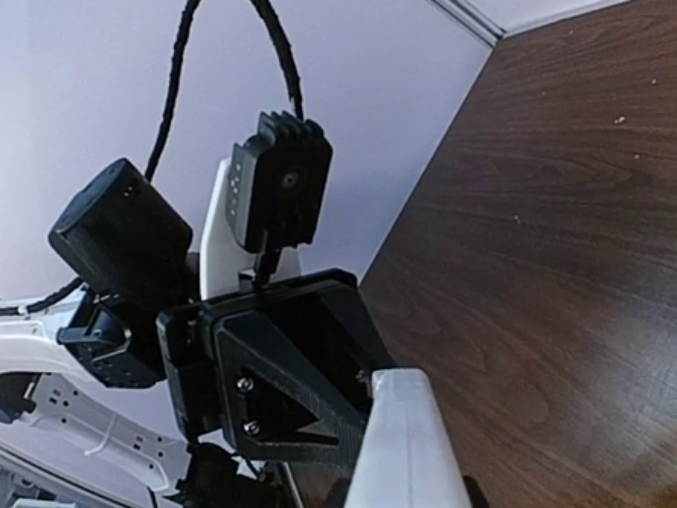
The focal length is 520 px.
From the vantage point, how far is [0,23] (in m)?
0.608

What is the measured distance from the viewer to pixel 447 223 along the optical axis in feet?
1.995

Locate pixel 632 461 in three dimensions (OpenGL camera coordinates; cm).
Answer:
(17.2, -12.8, -25.8)

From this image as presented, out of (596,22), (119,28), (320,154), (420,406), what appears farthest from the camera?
(119,28)

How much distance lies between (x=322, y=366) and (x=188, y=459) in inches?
16.61

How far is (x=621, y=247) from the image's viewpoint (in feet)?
1.134

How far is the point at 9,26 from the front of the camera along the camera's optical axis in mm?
613

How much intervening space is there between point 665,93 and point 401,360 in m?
0.377

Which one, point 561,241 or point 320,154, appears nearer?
point 320,154

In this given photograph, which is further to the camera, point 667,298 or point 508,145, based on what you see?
point 508,145

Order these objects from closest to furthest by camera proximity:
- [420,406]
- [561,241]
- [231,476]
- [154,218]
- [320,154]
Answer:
1. [420,406]
2. [320,154]
3. [154,218]
4. [561,241]
5. [231,476]

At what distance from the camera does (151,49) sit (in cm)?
67.5

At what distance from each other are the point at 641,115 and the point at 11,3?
2.719 feet

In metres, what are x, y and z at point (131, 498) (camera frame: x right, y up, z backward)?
(-0.359, -0.415, -0.773)

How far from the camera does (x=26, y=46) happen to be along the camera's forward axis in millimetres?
626

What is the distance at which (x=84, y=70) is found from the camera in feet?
2.151

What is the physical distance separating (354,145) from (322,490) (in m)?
0.486

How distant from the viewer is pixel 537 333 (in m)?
0.388

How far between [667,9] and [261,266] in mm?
469

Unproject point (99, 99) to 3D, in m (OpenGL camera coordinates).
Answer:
(-0.347, 0.214, -0.669)

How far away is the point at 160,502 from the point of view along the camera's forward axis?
2.566ft

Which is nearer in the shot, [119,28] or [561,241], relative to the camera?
[561,241]

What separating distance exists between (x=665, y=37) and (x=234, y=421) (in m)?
0.482
